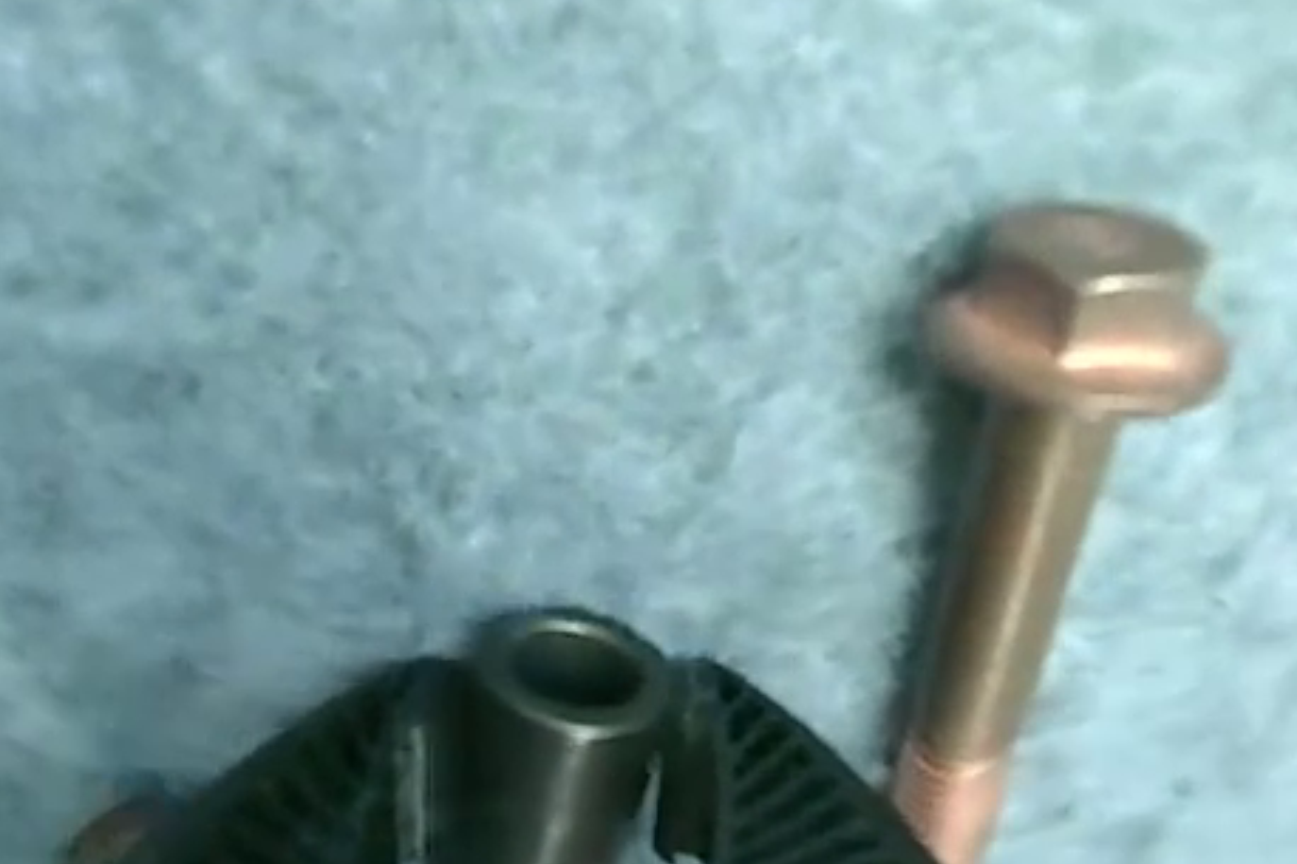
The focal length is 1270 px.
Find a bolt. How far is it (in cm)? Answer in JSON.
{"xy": [1043, 514], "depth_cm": 9.6}
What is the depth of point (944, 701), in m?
0.11
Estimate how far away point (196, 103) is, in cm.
9.4
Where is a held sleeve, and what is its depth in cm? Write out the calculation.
Location: (562, 794)
Edges: (410, 764), (626, 841)
Size in the image = sqrt((626 - 410)^2 + (841 - 764)^2) = 229 px
True size: about 2.0 cm
Distance = focal length * true size / size in the image = 1270 * 2.0 / 229 = 11.1 cm
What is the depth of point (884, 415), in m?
0.10
